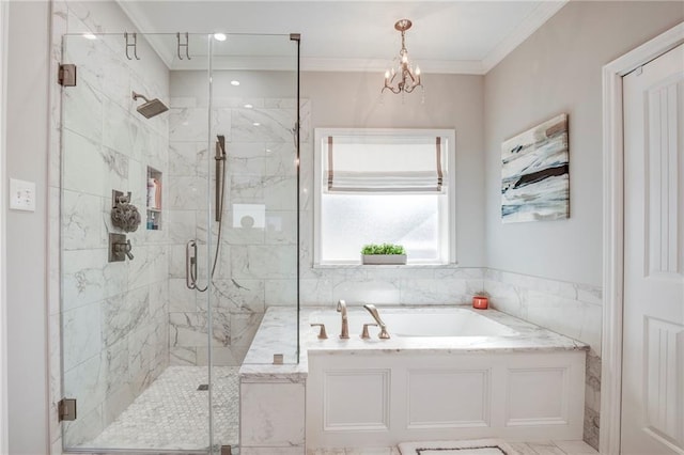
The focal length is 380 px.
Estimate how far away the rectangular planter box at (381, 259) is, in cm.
313.1
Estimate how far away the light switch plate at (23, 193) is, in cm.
158.0
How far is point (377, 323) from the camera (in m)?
2.29
